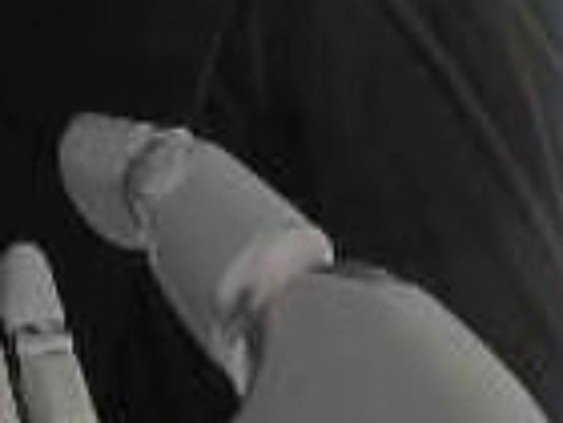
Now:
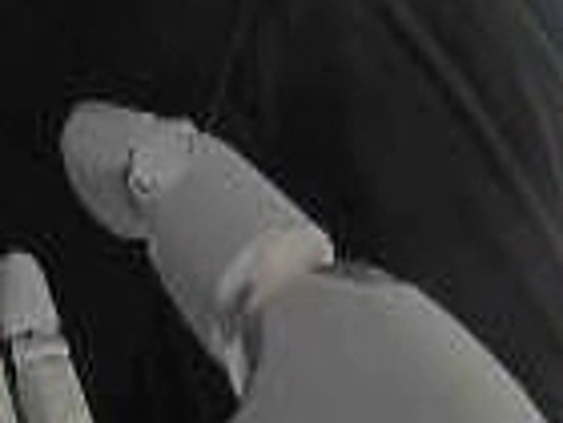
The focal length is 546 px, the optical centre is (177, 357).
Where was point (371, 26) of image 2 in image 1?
[364, 11]
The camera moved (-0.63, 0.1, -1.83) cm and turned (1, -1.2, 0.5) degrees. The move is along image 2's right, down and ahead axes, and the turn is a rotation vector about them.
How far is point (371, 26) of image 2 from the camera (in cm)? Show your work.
Same point in image 1: (364, 11)
Lens distortion: too large to triangulate
Depth by eye ≈ 89.3 cm
